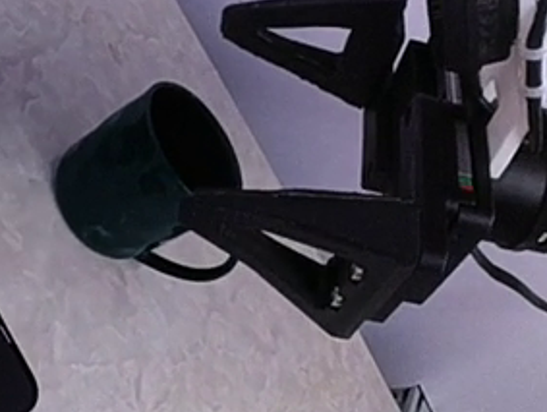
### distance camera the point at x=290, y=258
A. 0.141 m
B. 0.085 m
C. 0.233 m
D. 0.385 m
C. 0.233 m

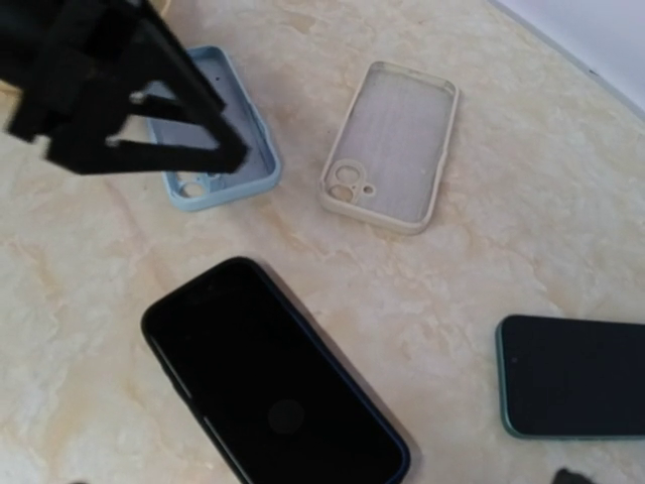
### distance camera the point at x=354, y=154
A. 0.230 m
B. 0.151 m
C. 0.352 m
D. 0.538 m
C. 0.352 m

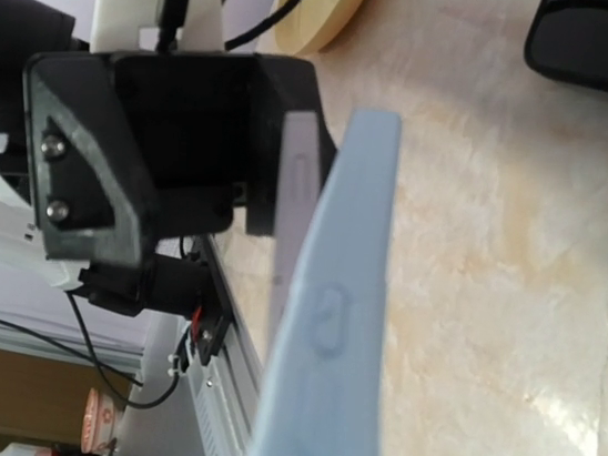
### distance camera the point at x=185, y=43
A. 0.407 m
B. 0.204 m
B. 0.204 m

